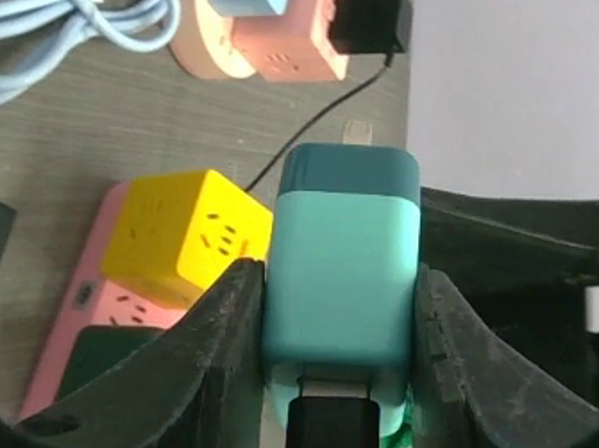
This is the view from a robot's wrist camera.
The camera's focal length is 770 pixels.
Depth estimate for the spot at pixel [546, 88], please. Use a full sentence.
The spot at pixel [546, 88] lies at roughly 864 mm from the camera.
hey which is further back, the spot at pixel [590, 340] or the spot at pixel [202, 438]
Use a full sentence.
Between the spot at pixel [590, 340] and the spot at pixel [202, 438], the greater distance from the camera belongs to the spot at pixel [590, 340].
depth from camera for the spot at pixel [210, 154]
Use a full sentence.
The spot at pixel [210, 154] appears at a camera distance of 545 mm.
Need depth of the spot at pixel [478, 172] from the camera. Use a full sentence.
The z-distance from the camera to the spot at pixel [478, 172] is 894 mm.
